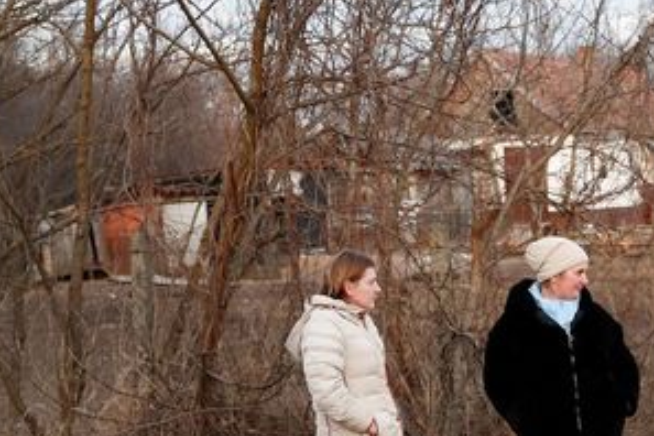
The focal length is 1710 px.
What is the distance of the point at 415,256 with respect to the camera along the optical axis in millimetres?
10541

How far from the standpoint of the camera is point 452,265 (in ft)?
35.0

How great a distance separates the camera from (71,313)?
11.6 meters

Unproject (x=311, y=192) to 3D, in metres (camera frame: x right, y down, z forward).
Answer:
(-0.10, -0.16, 10.69)

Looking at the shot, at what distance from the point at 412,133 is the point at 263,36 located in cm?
109

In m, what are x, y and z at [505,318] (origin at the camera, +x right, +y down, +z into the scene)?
(0.77, 0.43, 7.37)

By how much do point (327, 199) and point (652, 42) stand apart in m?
2.47

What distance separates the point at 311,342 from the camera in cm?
741

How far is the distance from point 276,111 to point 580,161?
7.41 ft

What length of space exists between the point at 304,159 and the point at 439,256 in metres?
1.03

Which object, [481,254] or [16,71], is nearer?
[481,254]

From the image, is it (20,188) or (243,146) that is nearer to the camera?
(243,146)

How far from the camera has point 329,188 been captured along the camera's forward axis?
10.6m

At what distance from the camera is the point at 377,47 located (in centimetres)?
1027

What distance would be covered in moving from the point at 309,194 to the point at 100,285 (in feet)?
6.56

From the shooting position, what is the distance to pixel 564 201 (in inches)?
443

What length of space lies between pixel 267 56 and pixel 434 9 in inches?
41.4

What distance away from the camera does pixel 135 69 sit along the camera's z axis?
11.8 m

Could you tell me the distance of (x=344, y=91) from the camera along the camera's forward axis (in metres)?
10.3

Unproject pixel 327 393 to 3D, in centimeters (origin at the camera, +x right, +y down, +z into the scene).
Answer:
(0, 75, 730)
